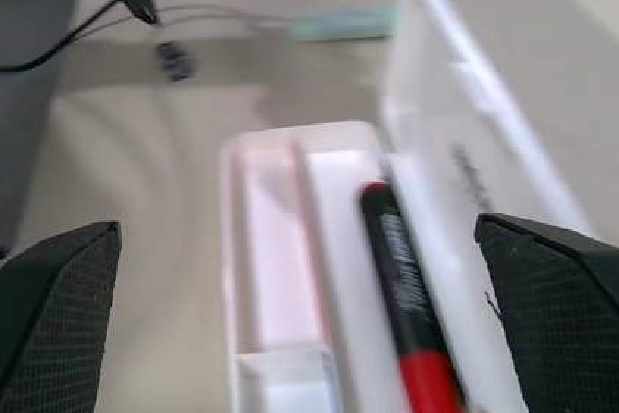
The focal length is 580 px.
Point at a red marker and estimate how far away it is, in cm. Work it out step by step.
Pixel: (408, 329)
Edge pixels: (390, 322), (434, 310)
Size in pixels = sqrt((434 - 390)^2 + (322 - 310)^2) = 46 px
Actual size: about 1.8 cm
Depth = focal length * actual size / size in pixels = 580 * 1.8 / 46 = 22.7 cm
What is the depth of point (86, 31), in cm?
45.9
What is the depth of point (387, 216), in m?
0.264
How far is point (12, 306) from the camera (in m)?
0.067
